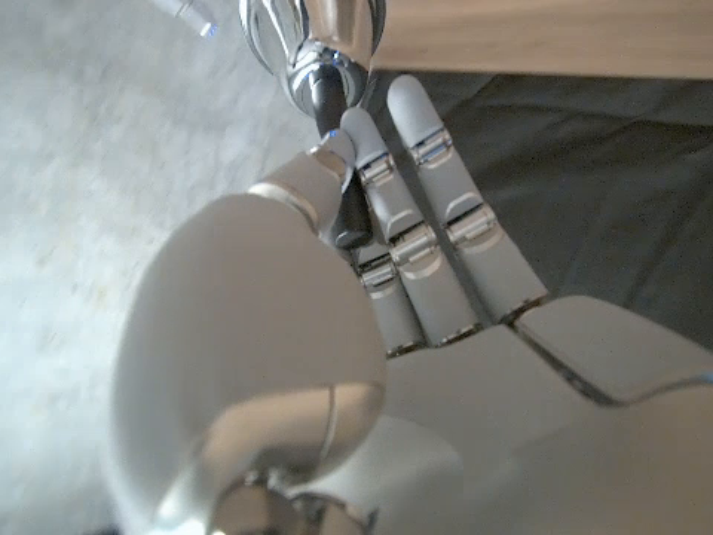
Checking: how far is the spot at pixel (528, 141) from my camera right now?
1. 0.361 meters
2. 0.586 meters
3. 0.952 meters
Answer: 2
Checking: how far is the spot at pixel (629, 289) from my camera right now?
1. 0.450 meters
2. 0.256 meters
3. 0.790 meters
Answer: 1
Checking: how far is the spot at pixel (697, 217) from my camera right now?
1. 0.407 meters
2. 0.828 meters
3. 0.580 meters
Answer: 1
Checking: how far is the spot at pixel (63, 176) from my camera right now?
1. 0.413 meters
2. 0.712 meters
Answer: 2
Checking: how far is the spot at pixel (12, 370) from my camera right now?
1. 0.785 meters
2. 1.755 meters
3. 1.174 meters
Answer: 1
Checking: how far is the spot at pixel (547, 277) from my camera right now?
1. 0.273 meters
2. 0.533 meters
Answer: 2
